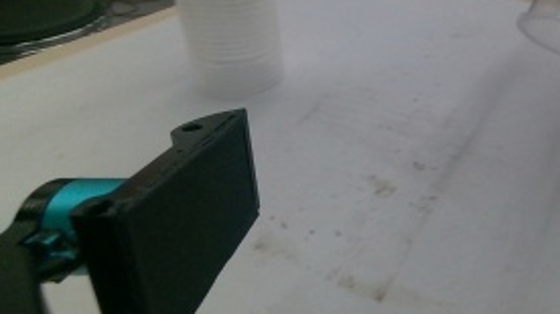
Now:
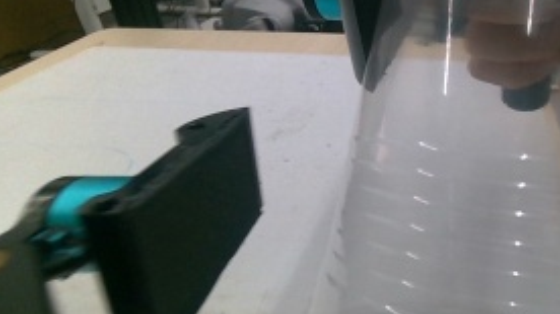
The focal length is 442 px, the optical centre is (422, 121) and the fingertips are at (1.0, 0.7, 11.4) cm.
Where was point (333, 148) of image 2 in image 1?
[495, 49]
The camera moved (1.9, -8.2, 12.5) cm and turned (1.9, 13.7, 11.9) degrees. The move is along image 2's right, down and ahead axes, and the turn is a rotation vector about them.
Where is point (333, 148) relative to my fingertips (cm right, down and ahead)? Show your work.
Same point in image 1: (495, 49)
Lens distortion: small
With the camera's turn undone = (495, 49) rotated by (-1.9, -13.7, -11.9) degrees = (375, 62)
Shift in y = 62 - 148 = -86 px
Pixels from centre = 62 - 121 = -59 px
Depth = (focal length * move down - pixels from centre * move ahead) / shift = (442 * (-8.2) - (-59) * 12.5) / (-86) = (-3624.4 - (-737.5)) / (-86) = -2886.9 / (-86) = 33.6 cm
Right of the camera = (x - centre x) * depth / focal length = (333 - 422) * 33.6 / 442 = -6.8 cm
Down from the camera = (y - centre y) * depth / focal length = (148 - 121) * 33.6 / 442 = 2.1 cm
Offset = (right, down, depth) - fingertips = (-6.8, 2.1, 33.6) - (1.0, 0.7, 11.4) = (-7.8, 1.4, 22.2) cm
Would the fingertips close on that exact spot? no
